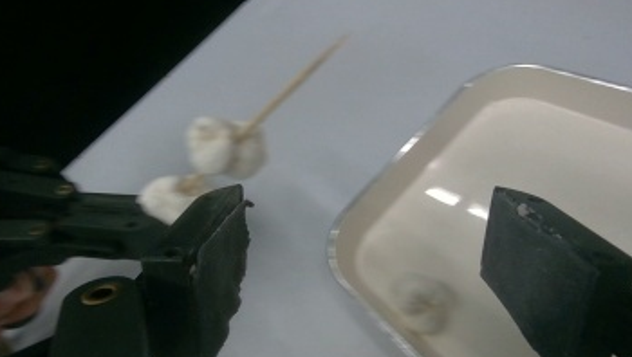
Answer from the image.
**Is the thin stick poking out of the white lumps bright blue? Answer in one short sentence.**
No, the stick is a pale tan, wood-like colour.

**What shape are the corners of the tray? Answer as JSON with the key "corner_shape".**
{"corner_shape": "rounded"}

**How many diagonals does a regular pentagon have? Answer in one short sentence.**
A regular pentagon has five diagonals.

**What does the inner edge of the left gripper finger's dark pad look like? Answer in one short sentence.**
It looks rough and jagged, as if worn or torn.

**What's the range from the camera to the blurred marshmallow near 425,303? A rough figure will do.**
About 17cm

